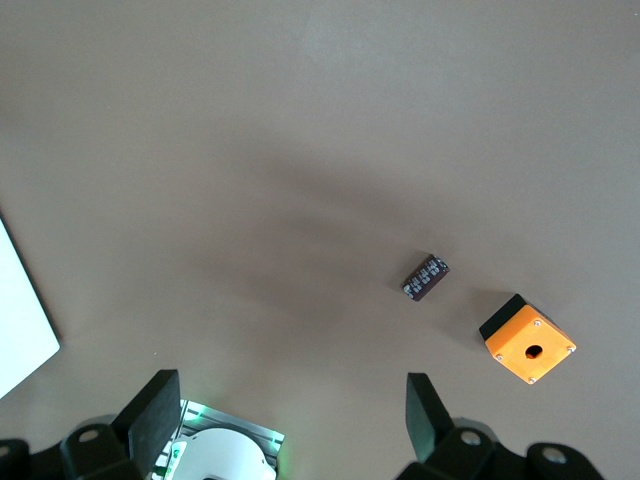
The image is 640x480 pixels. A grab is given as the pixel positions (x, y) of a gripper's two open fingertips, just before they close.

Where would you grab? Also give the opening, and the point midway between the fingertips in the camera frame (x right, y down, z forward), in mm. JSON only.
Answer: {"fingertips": [[393, 286], [456, 265]], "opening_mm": 87, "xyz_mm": [138, 47, 523]}

